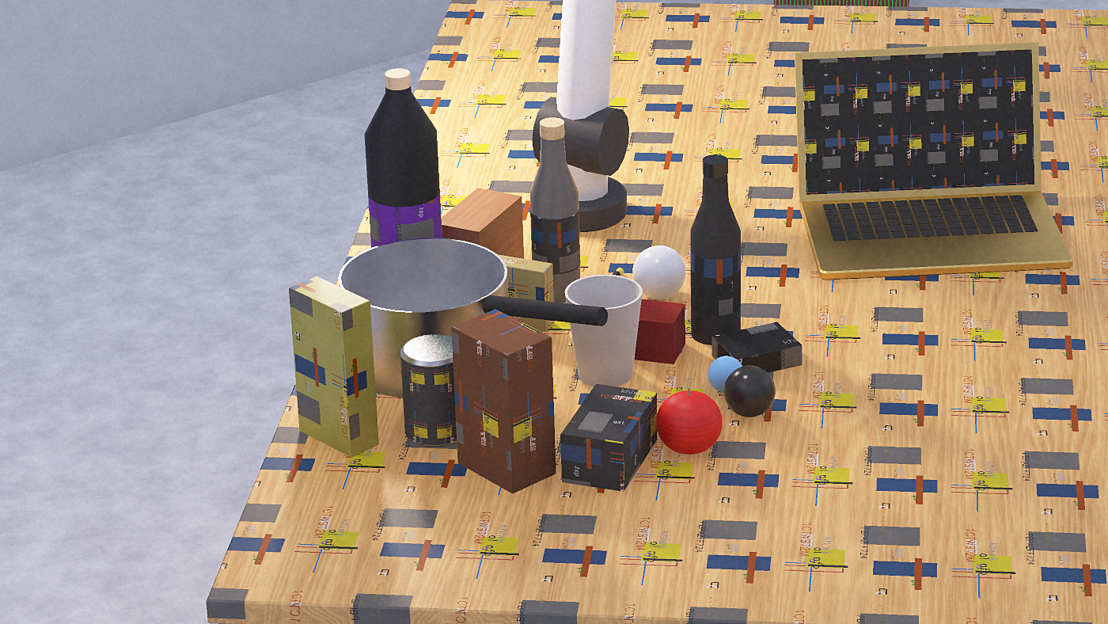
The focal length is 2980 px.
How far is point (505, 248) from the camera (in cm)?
375.4
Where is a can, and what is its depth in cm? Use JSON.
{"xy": [429, 390], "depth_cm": 334.7}
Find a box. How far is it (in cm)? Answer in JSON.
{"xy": [760, 347], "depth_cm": 352.0}
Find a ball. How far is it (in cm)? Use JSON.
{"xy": [749, 391], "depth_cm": 339.0}
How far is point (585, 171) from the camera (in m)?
3.87
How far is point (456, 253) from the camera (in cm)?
360.8
